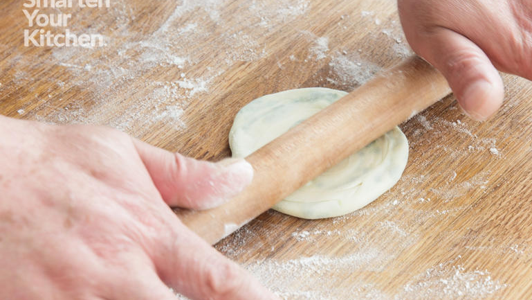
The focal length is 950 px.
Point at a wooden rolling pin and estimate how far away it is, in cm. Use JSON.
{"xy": [323, 144], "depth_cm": 49.2}
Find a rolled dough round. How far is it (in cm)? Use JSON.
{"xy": [339, 177], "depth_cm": 51.3}
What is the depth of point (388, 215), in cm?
50.3
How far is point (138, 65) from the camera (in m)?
0.57
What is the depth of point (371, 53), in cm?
58.0
